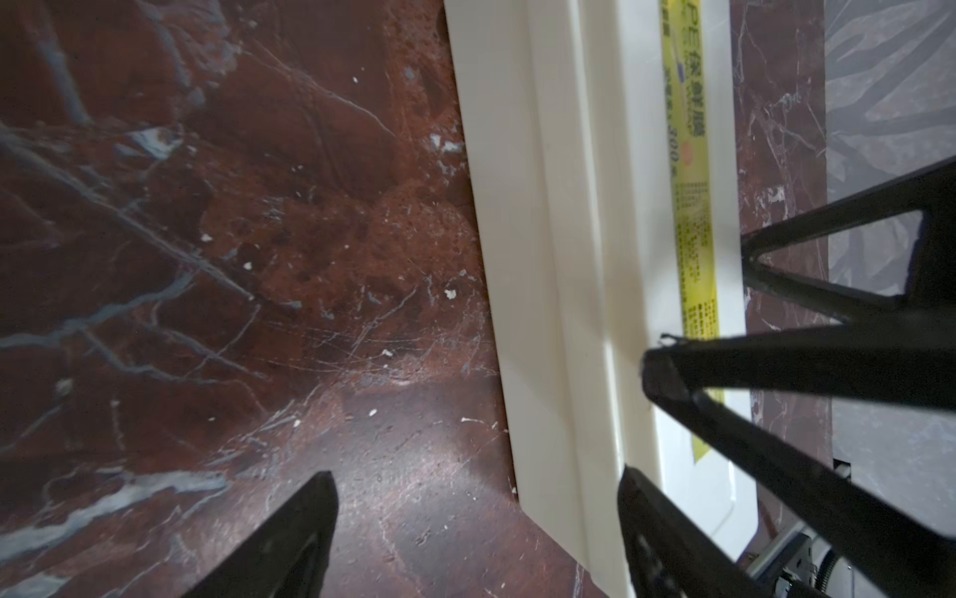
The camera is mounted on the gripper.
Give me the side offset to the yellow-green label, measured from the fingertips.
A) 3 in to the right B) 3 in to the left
A)
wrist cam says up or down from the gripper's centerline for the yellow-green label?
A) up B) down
A)
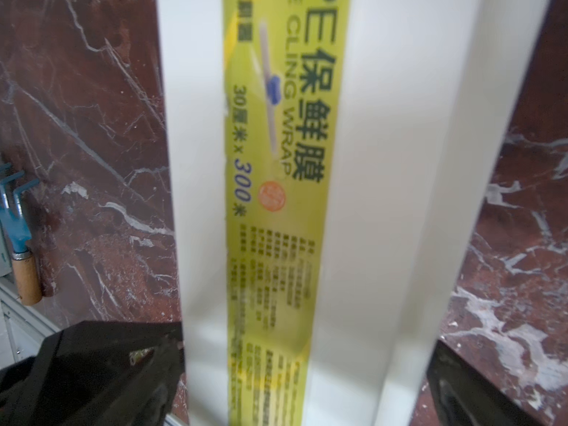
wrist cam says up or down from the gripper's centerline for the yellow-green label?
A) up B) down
A)
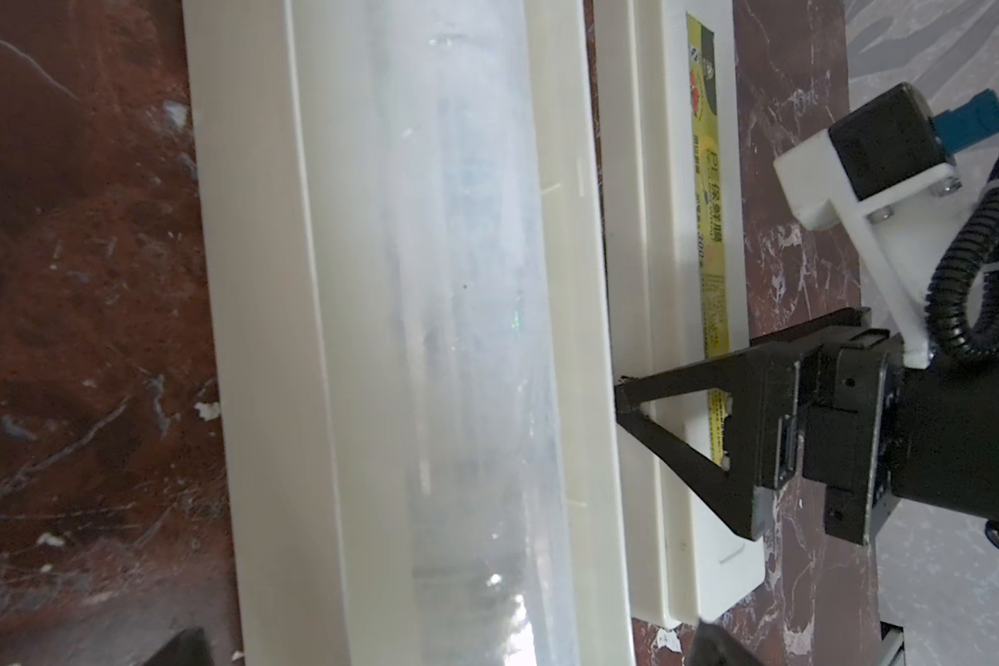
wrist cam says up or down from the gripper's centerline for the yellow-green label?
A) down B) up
B)
